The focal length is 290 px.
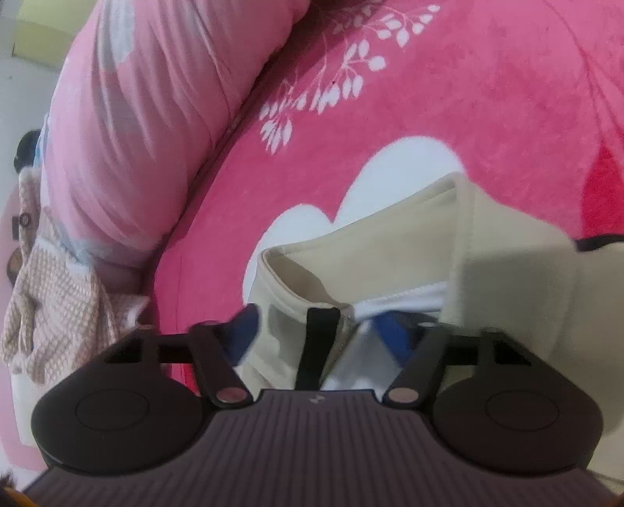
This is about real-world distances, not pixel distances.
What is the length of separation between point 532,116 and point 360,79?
4.98 inches

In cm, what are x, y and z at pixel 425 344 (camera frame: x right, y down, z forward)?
(3.3, 2.7, 8.3)

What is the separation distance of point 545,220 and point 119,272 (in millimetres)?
451

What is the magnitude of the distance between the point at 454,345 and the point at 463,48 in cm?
18.2

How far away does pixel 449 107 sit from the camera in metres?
0.141

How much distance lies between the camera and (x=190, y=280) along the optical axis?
30.1cm

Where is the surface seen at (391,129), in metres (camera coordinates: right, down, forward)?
(0.046, -0.080, 0.165)

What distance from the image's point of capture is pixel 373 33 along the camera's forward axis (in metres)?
0.186

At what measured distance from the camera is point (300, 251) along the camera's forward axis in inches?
6.57

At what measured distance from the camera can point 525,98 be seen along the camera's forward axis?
111 mm

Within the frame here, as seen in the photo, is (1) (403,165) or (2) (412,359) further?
(1) (403,165)

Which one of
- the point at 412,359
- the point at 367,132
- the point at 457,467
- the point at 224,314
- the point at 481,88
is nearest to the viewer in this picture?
the point at 457,467

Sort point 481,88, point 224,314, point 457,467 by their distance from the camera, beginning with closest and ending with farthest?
point 457,467, point 481,88, point 224,314

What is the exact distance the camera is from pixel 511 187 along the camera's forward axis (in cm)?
11.6

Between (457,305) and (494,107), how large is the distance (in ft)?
0.371

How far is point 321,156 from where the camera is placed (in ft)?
0.655

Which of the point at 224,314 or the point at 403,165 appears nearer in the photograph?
the point at 403,165

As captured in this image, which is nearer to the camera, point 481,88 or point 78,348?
point 481,88

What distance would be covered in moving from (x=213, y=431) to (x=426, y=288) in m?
0.099

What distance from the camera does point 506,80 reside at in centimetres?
11.8

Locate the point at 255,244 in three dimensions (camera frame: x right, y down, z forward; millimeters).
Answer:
(-50, -11, 231)

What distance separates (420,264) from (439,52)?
148 mm

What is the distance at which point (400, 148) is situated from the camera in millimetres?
160
